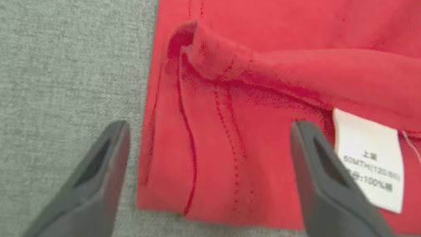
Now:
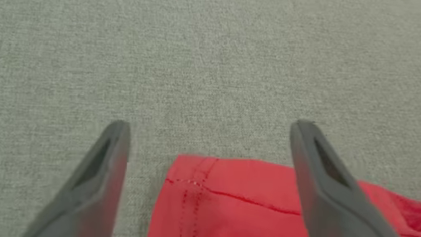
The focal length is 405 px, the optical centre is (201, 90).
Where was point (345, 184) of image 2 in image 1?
on the gripper
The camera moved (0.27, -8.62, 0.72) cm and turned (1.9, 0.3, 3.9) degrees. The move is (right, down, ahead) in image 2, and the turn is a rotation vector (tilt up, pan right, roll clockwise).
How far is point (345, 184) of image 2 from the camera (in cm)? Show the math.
In image 1: it moves with the camera, so can't triangulate
Estimated depth ≈ 8.1 cm
